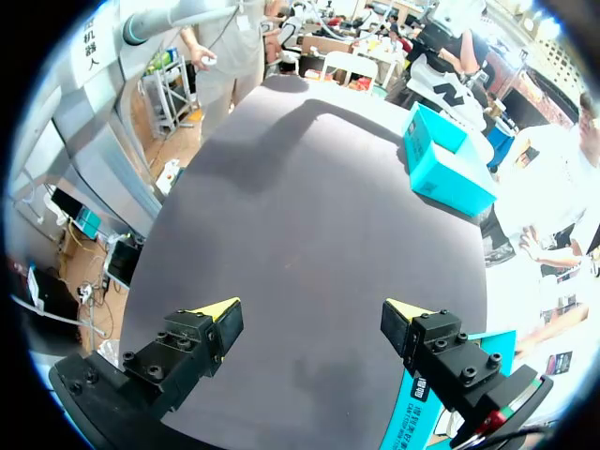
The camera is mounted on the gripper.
Query: camera to the spot at pixel (341, 71) distance pls
Use centimetres. Answer in JSON.
Result: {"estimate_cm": 194.1}
Query: Distance from the spot at pixel (338, 163) to the spot at pixel (206, 211), in centimetres? Answer in JSON.
Result: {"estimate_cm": 36.8}
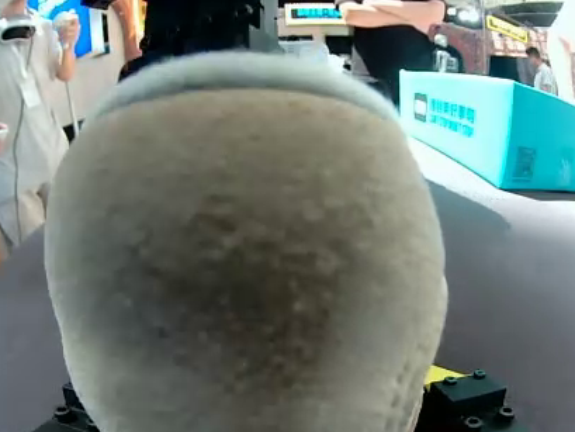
Query: camera to the spot at pixel (104, 173) distance pls
Use centimetres. Answer in JSON.
Result: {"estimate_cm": 4.2}
Query: Distance from the spot at pixel (80, 44) to the spot at pixel (463, 218), in centimetres? Answer in JSON.
Result: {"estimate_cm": 445.0}
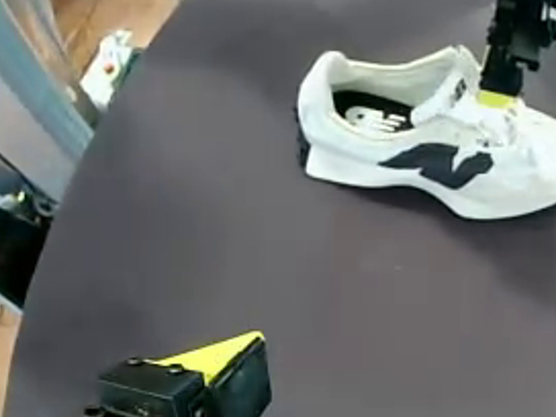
Query: camera to the spot at pixel (315, 248) distance pls
Use centimetres. Answer in JSON.
Result: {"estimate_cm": 39.7}
Query: Distance from the spot at pixel (526, 7) to the spot at pixel (315, 248), in centimetres? Answer in JSON.
Result: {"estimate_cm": 27.5}
